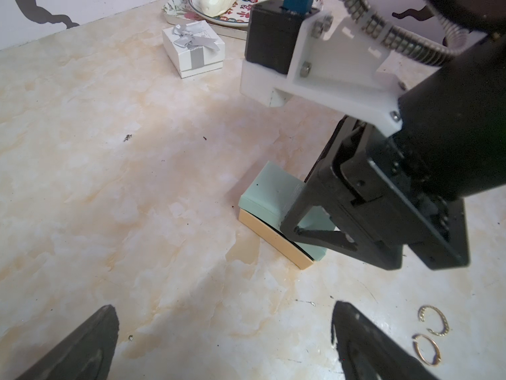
Query: By how much, and which way, is the box near <194, 59> off to the side of the gripper?
A. left 4.2 centimetres
B. right 4.2 centimetres
Result: A. left 4.2 centimetres
Query: Along the approach direction, how far must the gripper still advance to reach the box near <194, 59>?
A. 20.1 centimetres
B. 12.7 centimetres
C. 50.2 centimetres
D. 31.8 centimetres
Result: D. 31.8 centimetres
Query: wrist view, how much up or down to line the jaws with the box near <194, 59>?
A. down 10.1 centimetres
B. up 10.1 centimetres
Result: B. up 10.1 centimetres
